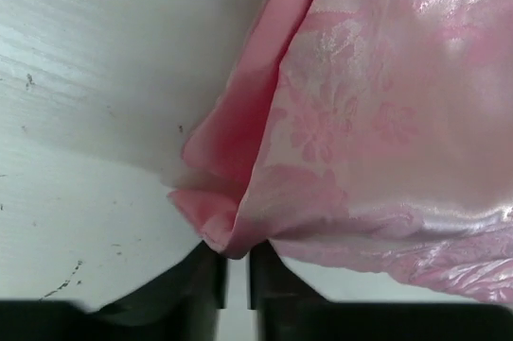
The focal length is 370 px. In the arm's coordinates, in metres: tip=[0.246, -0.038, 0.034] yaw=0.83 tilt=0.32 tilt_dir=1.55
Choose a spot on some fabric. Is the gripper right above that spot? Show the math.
Fabric: at (378, 133)
Where the gripper would land: (228, 216)
Gap right in the picture ≈ 0.066 m
Gap up in the picture ≈ 0.030 m
Picture right, in the arm's axes = (cos(yaw), sin(yaw)) = (cos(0.83), sin(0.83)) = (0.675, 0.738)
Picture up, in the arm's axes = (-sin(yaw), cos(yaw)) = (-0.738, 0.675)
Move = gap right · picture right + gap up · picture up = 0.066 · (0.675, 0.738) + 0.030 · (-0.738, 0.675) = (0.022, 0.069) m
Goal = tip + move = (0.246, -0.038) + (0.022, 0.069) = (0.268, 0.031) m
Length of the move = √(0.022² + 0.069²) = 0.072 m
Lined up (within 0.02 m)? 0.072 ≥ 0.02, so no
